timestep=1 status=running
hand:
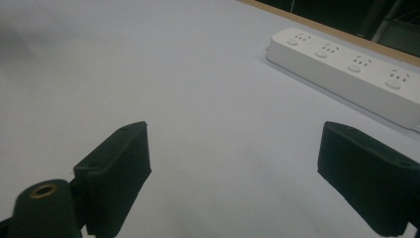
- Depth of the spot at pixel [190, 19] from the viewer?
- 41.0 centimeters.
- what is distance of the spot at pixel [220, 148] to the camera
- 19.7 centimeters.
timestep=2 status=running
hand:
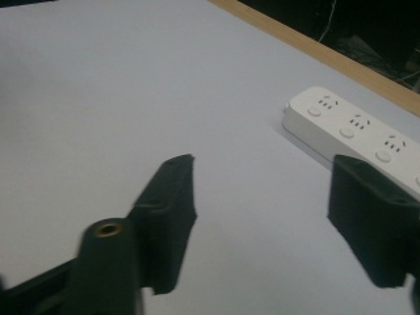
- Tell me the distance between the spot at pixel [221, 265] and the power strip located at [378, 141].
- 20.0 centimeters.
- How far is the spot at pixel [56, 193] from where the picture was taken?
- 25.1 centimeters.
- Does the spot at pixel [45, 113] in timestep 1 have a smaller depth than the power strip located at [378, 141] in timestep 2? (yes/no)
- Yes.
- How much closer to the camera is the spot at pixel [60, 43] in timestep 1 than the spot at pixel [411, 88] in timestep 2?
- 124.0 centimeters.
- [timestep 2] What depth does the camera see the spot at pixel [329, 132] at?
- 28.1 centimeters.
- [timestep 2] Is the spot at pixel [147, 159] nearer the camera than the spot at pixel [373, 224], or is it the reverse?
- The spot at pixel [373, 224].
